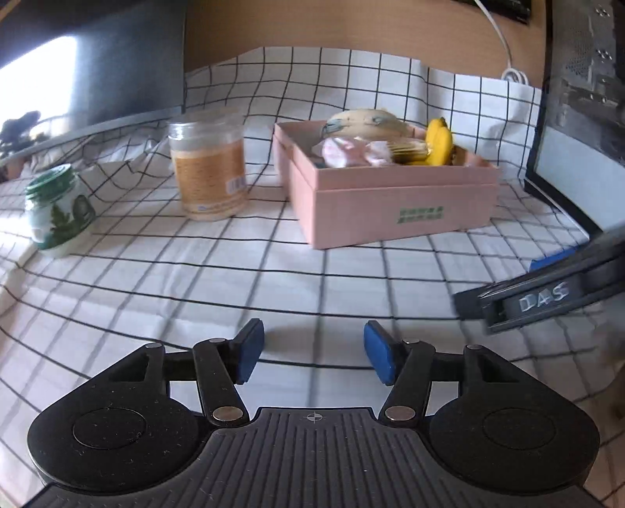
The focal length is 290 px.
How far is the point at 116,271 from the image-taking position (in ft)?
0.684

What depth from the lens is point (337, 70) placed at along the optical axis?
38.3cm

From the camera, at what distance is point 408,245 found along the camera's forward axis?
239 mm

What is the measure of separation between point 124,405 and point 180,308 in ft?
0.429

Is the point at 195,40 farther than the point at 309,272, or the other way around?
the point at 195,40

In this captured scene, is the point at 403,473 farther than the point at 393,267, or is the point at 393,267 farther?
the point at 393,267

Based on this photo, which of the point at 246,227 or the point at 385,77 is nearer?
the point at 246,227

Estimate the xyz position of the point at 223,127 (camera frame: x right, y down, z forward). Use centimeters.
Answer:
(-7.8, -11.4, 22.8)

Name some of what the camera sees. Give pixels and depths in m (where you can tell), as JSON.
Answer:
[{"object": "yellow banana plush", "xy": [438, 143], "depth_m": 0.221}, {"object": "white cable", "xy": [508, 59]}, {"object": "green-and-white jar", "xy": [59, 207]}, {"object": "pink cardboard box", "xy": [391, 203], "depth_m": 0.221}, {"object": "orange label", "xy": [209, 168], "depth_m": 0.237}, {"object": "dark screen", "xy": [117, 59], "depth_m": 0.279}]

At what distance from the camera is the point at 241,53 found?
15.15 inches

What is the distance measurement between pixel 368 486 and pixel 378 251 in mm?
203

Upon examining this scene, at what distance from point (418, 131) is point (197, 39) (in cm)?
40.0

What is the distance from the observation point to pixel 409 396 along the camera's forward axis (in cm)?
6.7

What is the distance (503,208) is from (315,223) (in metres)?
0.265

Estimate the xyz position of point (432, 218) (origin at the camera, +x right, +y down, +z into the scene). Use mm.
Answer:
(106, -35, 242)

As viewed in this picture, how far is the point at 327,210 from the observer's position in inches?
8.32

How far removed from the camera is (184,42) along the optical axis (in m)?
0.270

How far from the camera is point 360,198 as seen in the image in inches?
8.33
